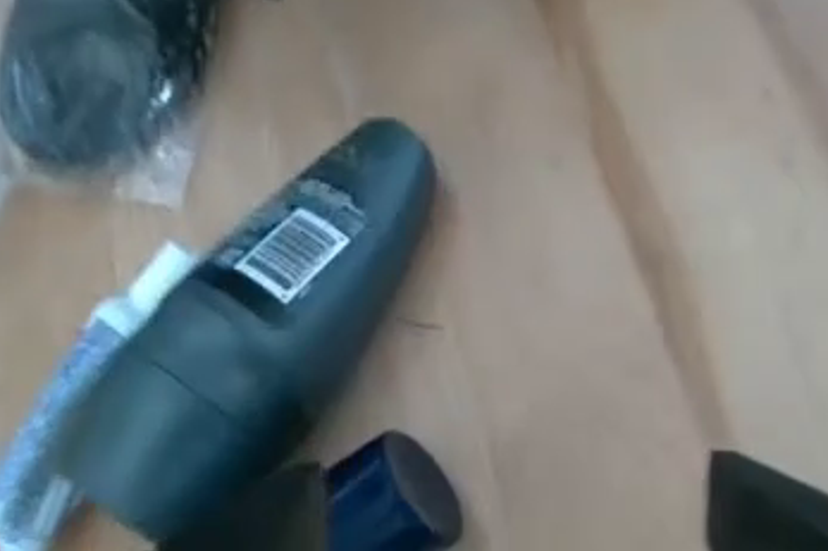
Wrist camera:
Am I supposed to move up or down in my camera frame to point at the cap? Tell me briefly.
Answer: Direction: down.
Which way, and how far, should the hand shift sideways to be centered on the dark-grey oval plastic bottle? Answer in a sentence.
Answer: It's 52 millimeters to the left.
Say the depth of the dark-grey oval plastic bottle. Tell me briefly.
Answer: Around 167 millimeters.
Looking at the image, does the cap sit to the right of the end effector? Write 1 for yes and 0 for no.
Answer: 0
